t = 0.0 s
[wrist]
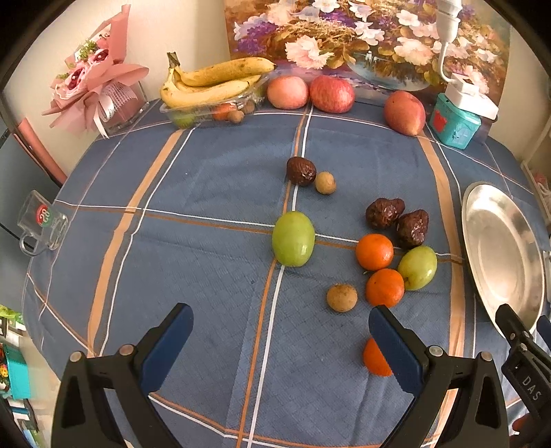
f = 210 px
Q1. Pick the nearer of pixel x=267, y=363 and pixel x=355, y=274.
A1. pixel x=267, y=363

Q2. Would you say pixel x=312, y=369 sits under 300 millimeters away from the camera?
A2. yes

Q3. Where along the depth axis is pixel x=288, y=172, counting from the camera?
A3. about 232 millimeters

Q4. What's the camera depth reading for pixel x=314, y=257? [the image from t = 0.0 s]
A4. about 205 millimeters

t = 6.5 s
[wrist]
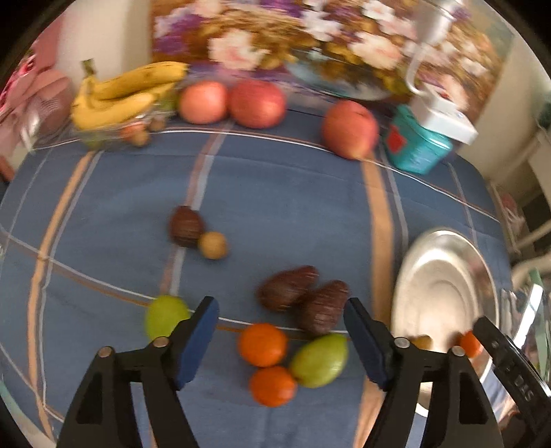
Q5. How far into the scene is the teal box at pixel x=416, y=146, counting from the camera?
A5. about 228 millimeters

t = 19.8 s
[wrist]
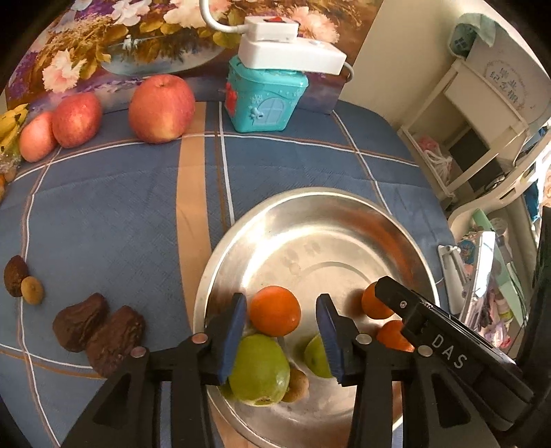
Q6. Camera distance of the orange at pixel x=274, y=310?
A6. about 132 millimeters

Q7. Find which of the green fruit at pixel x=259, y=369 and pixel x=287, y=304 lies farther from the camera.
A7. pixel x=287, y=304

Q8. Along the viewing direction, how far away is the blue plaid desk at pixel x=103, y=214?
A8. about 138 millimeters

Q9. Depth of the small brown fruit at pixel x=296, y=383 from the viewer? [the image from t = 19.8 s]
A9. about 121 millimeters

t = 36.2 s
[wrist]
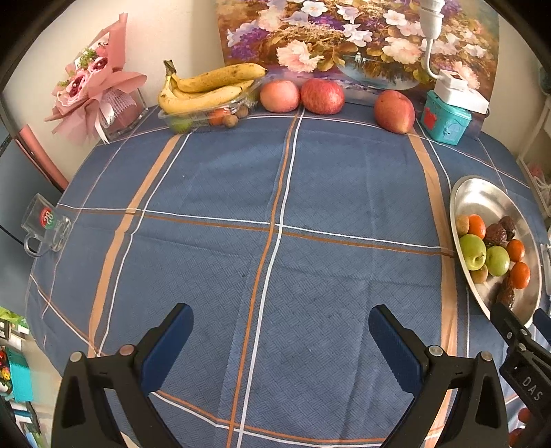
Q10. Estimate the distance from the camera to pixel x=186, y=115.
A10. about 299 millimeters

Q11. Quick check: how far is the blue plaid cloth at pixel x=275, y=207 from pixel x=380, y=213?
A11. about 124 millimeters

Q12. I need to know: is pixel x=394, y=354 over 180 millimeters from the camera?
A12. no

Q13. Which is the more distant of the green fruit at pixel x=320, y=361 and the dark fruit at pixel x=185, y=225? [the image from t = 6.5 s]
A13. the dark fruit

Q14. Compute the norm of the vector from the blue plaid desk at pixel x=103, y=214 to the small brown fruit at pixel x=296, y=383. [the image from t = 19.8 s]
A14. about 208 millimeters

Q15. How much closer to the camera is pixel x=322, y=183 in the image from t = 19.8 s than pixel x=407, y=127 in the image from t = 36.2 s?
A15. 41 millimeters

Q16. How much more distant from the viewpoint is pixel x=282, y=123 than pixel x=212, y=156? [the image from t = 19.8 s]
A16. about 41 millimeters

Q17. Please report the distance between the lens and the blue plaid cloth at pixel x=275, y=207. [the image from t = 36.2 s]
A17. about 242 millimeters

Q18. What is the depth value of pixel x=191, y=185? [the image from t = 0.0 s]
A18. about 259 millimeters

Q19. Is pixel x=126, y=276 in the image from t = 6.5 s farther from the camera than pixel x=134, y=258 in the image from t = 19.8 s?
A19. yes

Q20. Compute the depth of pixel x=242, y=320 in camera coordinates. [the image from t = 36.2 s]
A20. about 190 millimeters

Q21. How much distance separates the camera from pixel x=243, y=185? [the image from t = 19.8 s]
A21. about 191 millimeters

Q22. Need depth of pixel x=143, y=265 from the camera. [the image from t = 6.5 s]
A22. about 175 millimeters

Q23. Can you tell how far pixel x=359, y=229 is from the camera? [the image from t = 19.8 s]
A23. about 206 millimeters

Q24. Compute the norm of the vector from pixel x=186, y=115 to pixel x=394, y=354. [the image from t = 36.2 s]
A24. about 413 millimeters

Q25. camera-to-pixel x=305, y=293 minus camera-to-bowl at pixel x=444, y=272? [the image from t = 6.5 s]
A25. about -47 millimeters

